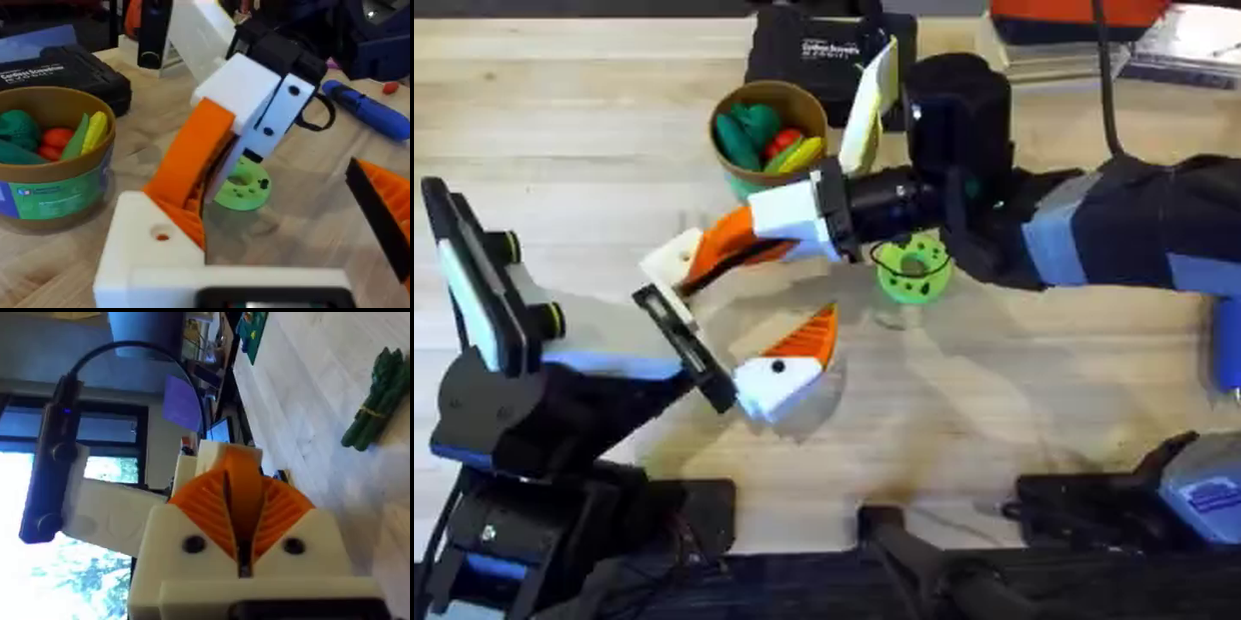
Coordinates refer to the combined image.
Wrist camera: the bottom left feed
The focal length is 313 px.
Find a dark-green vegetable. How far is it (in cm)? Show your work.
Pixel: (382, 397)
Endpoints: (362, 451), (404, 356)
Span in the image = sqrt((404 - 362)**2 + (451 - 356)**2) = 104 px
Actual span ~ 9.0 cm
Depth = focal length * actual span / span in the image = 313 * 9.0 / 104 = 27.1 cm
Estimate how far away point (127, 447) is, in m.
3.172
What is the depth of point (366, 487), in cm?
31.5
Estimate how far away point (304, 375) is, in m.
0.456
